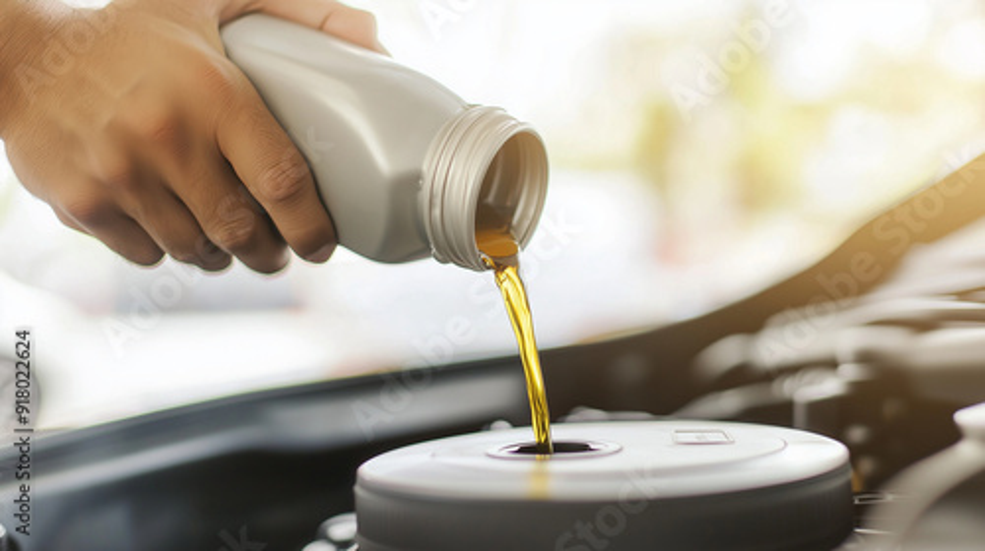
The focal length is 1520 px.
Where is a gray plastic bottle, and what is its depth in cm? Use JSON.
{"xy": [393, 144], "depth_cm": 56.9}
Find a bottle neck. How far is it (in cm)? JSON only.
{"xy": [481, 182], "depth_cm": 58.0}
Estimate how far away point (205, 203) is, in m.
0.61
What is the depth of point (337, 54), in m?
0.60
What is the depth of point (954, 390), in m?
0.73
